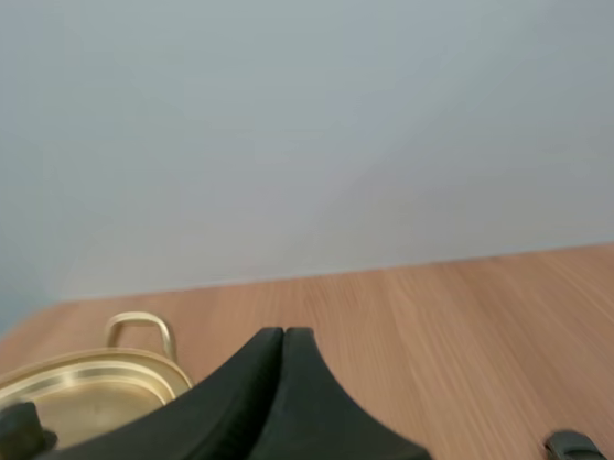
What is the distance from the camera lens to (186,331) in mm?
434

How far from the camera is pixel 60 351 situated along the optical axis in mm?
434

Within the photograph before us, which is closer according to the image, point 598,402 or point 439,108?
point 598,402

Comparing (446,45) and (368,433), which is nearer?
(368,433)

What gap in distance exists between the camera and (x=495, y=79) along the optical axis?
0.428 meters

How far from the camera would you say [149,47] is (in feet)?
1.358

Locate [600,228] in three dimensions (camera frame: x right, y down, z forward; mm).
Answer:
(358, -2, 499)

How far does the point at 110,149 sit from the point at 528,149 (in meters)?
0.446

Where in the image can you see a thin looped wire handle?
(141, 329)

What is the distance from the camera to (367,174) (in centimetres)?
46.9

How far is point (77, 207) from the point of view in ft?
1.579

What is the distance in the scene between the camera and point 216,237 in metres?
0.499

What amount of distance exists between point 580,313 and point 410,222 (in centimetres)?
19.5

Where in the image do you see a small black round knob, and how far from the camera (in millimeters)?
[15, 435], 203 millimeters

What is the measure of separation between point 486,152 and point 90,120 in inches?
16.29

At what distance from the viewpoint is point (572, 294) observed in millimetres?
401

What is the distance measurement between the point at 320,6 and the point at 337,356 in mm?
320

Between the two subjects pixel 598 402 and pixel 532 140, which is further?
pixel 532 140

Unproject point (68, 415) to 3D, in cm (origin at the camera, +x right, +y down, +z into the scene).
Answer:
(-13.2, 10.4, 24.3)
